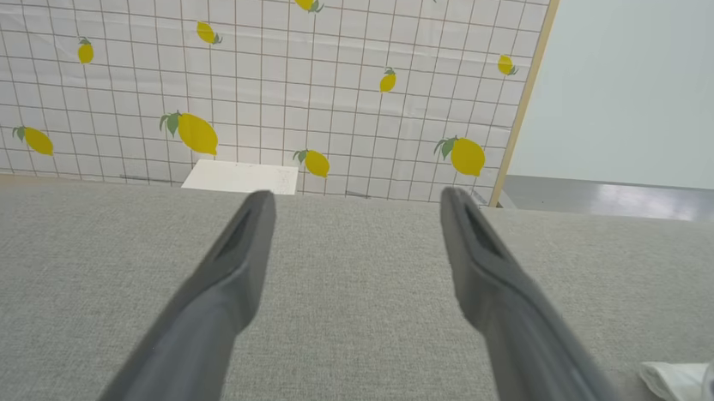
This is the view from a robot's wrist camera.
Tell me whether the spot at pixel (331, 115) is closer to the camera than the spot at pixel (541, 202). Return a boolean.
True

Range to the spot at pixel (128, 94)?
The depth is 784 mm.

In this picture, how far from the camera is the spot at pixel (680, 89)?
About 1022 mm.

From the spot at pixel (331, 115), how far is the spot at pixel (128, 94)?
The distance is about 395 mm.

Less than 700 mm from the camera: is that where the spot at pixel (656, 320) is? Return a boolean.
True

So how far away from us is the spot at pixel (354, 104) in this picture?
About 822 mm from the camera.

